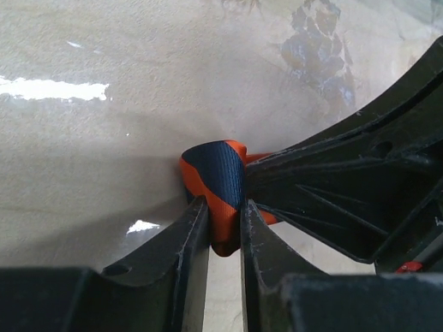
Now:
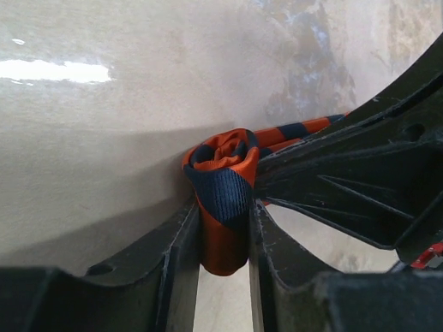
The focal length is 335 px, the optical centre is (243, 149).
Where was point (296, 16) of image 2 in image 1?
[326, 81]
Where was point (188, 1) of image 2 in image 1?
[242, 82]
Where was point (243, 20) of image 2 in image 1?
[284, 91]
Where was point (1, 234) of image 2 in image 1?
hidden
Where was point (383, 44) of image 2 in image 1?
hidden
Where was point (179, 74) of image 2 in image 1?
hidden
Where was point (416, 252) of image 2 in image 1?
moved
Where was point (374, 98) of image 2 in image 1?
moved
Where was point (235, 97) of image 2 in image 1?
hidden
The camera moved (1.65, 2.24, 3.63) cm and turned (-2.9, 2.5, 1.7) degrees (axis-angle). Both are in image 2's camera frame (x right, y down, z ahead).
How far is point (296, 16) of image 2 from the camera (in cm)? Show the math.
In image 1: (326, 81)
Lens distortion: small
With the camera's turn undone = (326, 81) rotated by (2.9, -2.5, -1.7) degrees = (309, 62)
Disparity in y = 62 − 16 = 46 px
Pixels from centre = 62 − 149 = -87 px
Depth = (focal length × move down − pixels from centre × move ahead) ÷ disparity = (335 × 2.24 − (-87) × 3.63) ÷ 46 = (750.4 − (-315.81)) ÷ 46 = 1066.21 ÷ 46 = 23.2 cm
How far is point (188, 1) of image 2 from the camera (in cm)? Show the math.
In image 1: (242, 82)
Lens distortion: small
With the camera's turn undone = (242, 82) rotated by (2.9, -2.5, -1.7) degrees = (225, 64)
Disparity in y = 64 − 1 = 63 px
Pixels from centre = 64 − 149 = -85 px
Depth = (focal length × move down − pixels from centre × move ahead) ÷ disparity = (335 × 2.24 − (-85) × 3.63) ÷ 63 = (750.4 − (-308.55)) ÷ 63 = 1058.95 ÷ 63 = 16.8 cm
